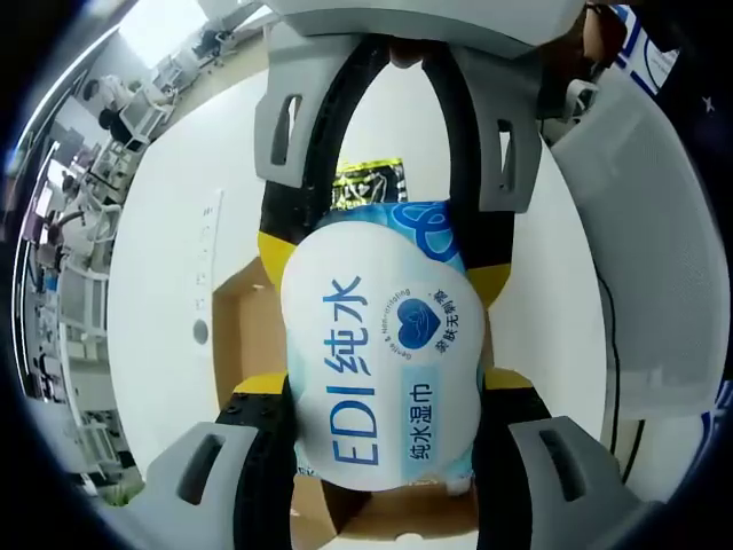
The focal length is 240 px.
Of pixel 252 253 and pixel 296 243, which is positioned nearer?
pixel 296 243

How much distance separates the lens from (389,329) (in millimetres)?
77

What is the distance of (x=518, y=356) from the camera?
0.767 ft

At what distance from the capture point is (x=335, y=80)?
61 mm

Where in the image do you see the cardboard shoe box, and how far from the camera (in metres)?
(235, 344), 0.266 metres

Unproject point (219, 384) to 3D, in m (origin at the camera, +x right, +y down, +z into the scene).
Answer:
(-0.197, 0.147, 0.231)

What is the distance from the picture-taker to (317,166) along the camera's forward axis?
0.081 meters

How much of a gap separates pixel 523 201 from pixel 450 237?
32 mm

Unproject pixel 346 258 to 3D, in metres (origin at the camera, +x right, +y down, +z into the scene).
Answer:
(-0.011, -0.003, 0.085)

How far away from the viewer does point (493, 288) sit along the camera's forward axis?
0.295ft

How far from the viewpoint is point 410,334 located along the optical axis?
0.076 m

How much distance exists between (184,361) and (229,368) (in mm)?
153

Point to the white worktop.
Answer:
(160, 264)

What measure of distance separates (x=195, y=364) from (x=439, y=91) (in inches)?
17.79

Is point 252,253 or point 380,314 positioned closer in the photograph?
point 380,314

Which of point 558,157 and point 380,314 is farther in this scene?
point 558,157

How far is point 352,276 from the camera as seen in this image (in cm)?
8.3

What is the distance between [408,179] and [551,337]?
0.899 feet

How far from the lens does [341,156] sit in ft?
1.085
